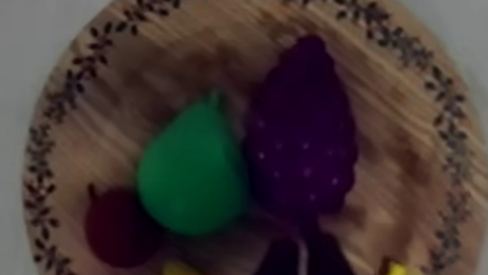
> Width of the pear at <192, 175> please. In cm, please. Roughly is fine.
6 centimeters.
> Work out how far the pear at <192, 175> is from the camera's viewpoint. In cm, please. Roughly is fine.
29 centimeters.
